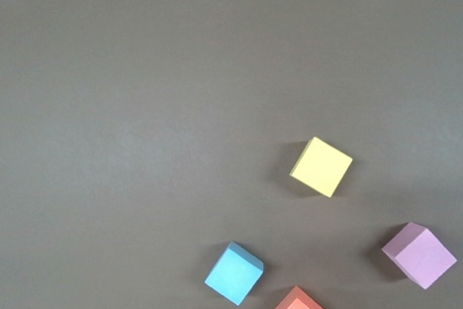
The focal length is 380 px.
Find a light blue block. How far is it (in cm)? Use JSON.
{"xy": [238, 269], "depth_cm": 53.8}
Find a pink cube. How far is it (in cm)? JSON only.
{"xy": [415, 250], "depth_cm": 52.2}
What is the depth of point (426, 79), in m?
0.56
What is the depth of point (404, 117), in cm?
56.7
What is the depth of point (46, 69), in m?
0.58
